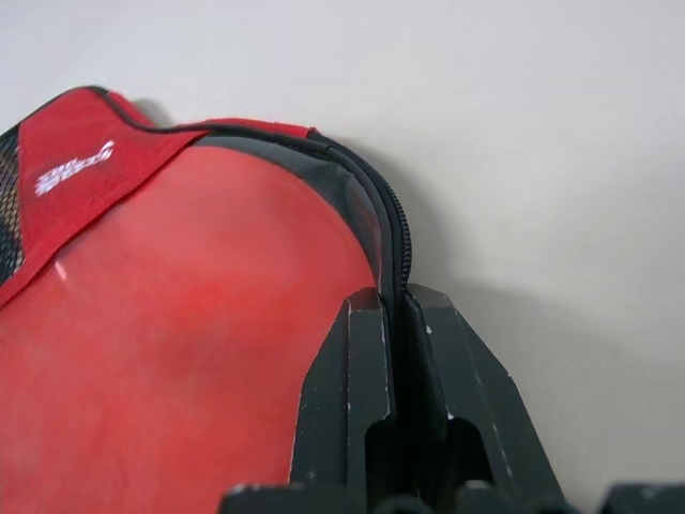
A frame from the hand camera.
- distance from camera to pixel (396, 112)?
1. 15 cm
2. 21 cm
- 1
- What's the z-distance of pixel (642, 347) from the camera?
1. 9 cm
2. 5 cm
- 1
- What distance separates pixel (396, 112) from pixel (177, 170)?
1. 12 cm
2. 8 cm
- 2
